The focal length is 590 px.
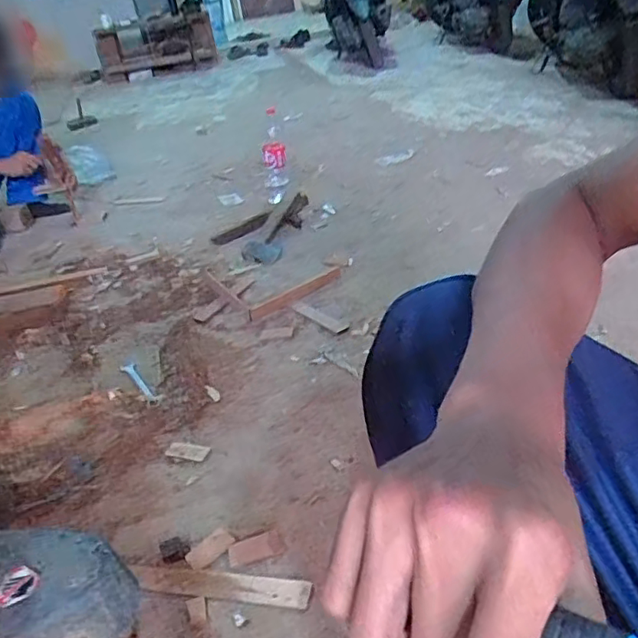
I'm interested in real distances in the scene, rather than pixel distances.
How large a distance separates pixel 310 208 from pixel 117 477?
3.939 feet

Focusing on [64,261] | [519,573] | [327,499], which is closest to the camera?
[519,573]

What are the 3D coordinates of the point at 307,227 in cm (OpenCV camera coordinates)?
(-3.6, -29.8, 193.0)

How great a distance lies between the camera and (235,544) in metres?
0.885

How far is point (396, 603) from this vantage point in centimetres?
19.6

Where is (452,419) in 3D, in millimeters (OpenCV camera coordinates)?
(60, 45, 265)

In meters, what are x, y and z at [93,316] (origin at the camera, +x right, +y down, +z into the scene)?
(-0.578, -0.007, 1.525)

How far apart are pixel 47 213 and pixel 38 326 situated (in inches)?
31.32

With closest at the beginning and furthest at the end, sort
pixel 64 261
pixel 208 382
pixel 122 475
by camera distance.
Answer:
pixel 122 475, pixel 208 382, pixel 64 261

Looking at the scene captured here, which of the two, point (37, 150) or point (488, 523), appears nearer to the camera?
point (488, 523)

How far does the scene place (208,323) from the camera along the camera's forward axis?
4.816 feet

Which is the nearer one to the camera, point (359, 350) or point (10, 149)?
point (359, 350)

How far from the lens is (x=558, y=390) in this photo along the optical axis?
0.288m

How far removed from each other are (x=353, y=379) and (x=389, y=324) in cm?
77.1

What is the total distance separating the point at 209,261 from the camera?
178.1 centimetres

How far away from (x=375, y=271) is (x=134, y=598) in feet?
4.244

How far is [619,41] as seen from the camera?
238.2cm

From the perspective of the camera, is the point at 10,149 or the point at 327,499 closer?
the point at 327,499

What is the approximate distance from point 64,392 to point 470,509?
124.4 cm

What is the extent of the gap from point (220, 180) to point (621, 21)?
169.4cm

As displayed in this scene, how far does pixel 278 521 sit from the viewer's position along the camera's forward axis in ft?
3.032

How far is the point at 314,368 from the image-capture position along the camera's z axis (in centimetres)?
125.2

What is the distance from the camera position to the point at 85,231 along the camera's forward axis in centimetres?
205.4
